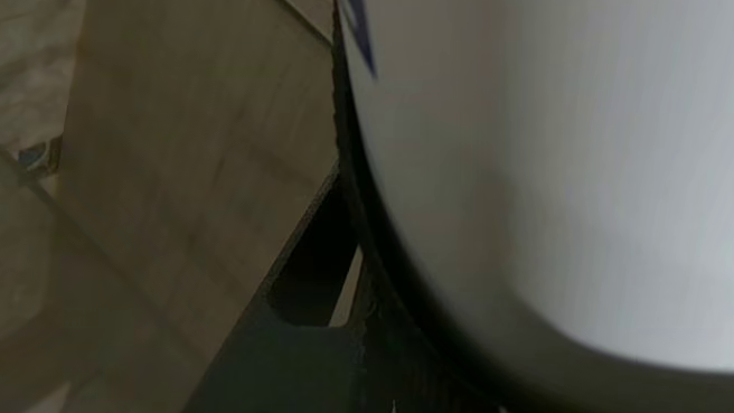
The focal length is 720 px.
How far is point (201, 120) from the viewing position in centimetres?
96.0

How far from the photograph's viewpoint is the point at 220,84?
891 mm

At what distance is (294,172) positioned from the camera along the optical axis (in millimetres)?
913

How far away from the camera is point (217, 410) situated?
3.01 inches

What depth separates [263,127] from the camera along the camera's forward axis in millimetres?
897

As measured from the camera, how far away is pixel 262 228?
1.024 metres

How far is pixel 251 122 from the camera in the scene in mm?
903

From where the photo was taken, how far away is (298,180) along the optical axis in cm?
91.6
